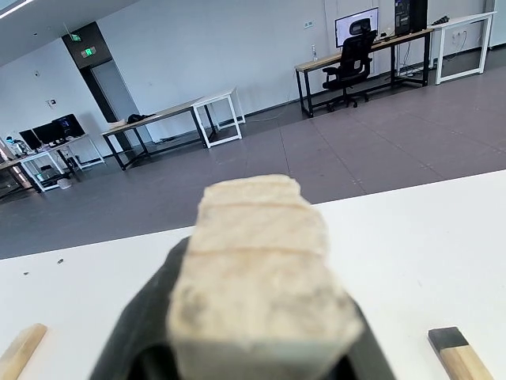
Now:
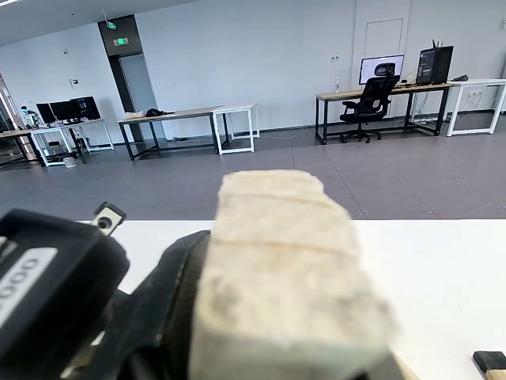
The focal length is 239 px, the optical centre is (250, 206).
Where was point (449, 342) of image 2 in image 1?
[405, 322]
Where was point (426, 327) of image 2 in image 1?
[382, 308]
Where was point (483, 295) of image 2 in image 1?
[444, 265]
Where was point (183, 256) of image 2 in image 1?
on the gripper
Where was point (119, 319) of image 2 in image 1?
on the gripper
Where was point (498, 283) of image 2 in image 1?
[461, 248]
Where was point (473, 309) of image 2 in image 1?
[432, 282]
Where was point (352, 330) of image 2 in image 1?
on the gripper
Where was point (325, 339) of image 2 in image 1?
on the gripper
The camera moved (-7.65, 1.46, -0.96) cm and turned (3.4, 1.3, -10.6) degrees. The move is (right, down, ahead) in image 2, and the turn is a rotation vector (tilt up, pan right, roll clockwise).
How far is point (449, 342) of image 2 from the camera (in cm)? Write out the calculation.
Same point in image 1: (405, 322)
Lens distortion: small
Corrected for the turn = (405, 322) rotated by (-3.4, -1.3, 10.6) degrees = (377, 365)
Disparity in x = 377 - 449 = -72 px
Pixels from centre = 377 - 250 = 127 px
Depth = (focal length * move right - pixels from centre * move ahead) / disparity = (239 * (-7.65) - 127 * (-0.96)) / (-72) = (-1828.35 - (-121.92)) / (-72) = -1706.43 / (-72) = 23.7 cm
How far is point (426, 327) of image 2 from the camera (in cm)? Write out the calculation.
Same point in image 1: (382, 308)
Lens distortion: small
Corrected for the turn = (382, 308) rotated by (-3.4, -1.3, 10.6) degrees = (356, 347)
Disparity in x = 356 - 426 = -70 px
Pixels from centre = 356 - 250 = 106 px
Depth = (focal length * move right - pixels from centre * move ahead) / disparity = (239 * (-7.65) - 106 * (-0.96)) / (-70) = (-1828.35 - (-101.76)) / (-70) = -1726.59 / (-70) = 24.7 cm
